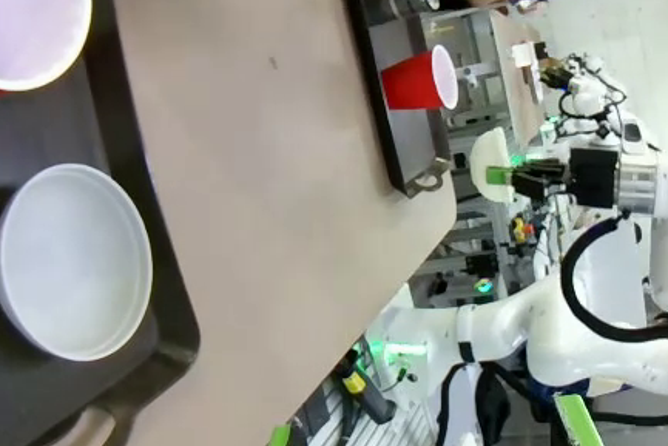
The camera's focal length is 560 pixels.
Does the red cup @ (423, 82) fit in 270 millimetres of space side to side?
Yes.

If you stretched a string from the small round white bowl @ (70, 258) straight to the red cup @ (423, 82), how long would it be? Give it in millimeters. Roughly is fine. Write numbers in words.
Six hundred ninety-three millimetres.

